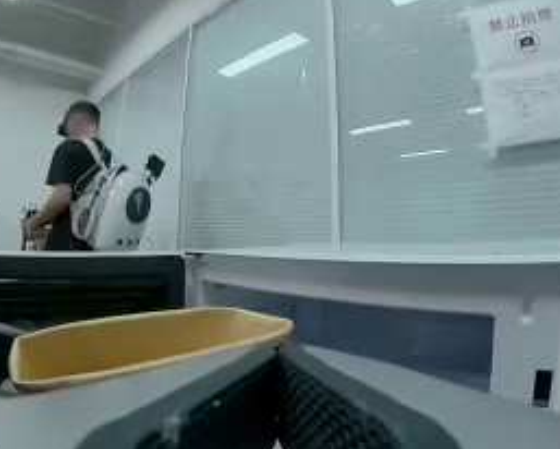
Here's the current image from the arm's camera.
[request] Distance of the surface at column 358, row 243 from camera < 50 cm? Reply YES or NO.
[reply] NO
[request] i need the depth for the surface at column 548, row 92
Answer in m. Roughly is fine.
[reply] It's roughly 0.71 m from the lens.
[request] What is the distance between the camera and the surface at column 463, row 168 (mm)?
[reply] Depth: 890 mm.
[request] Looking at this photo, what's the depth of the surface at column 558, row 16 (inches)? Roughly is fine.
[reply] Approximately 26 in.
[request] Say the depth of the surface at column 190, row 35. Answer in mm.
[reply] Around 1928 mm.
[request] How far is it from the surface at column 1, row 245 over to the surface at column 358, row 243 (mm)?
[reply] My estimate is 3631 mm.
